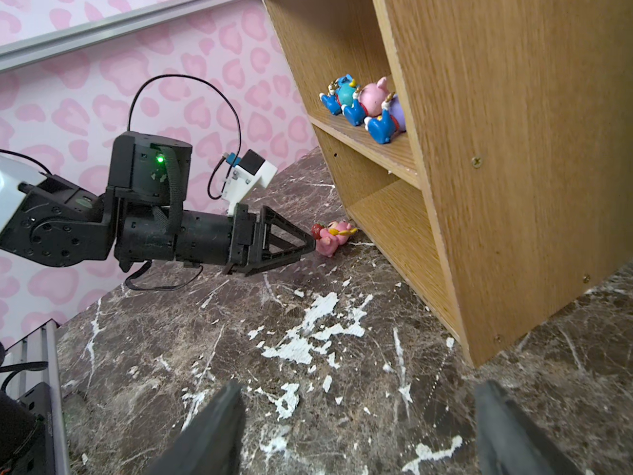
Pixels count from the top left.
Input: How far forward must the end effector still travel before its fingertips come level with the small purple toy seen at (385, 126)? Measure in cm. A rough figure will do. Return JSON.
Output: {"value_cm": 19}
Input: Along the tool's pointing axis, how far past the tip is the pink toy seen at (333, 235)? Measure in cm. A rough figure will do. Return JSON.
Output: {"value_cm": 34}
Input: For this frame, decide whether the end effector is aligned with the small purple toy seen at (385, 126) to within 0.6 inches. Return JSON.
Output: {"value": false}
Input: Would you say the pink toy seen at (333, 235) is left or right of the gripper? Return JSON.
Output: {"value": "left"}
